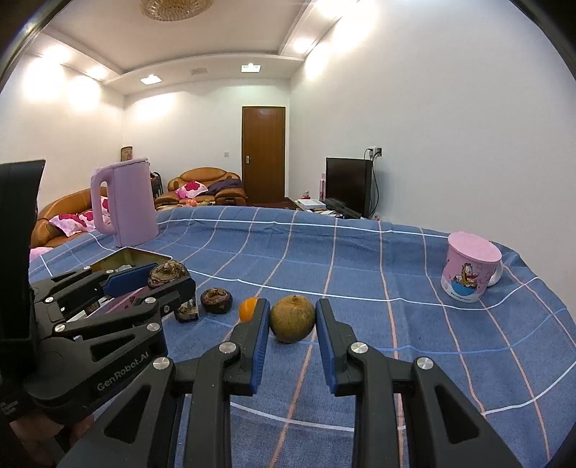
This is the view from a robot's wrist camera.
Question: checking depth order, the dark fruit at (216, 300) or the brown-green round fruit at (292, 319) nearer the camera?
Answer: The brown-green round fruit

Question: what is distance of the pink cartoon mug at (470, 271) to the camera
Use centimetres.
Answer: 24.1 cm

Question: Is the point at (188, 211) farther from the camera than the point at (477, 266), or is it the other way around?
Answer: The point at (188, 211)

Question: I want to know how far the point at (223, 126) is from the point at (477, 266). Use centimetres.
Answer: 451.0 cm

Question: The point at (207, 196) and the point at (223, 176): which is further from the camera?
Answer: The point at (223, 176)

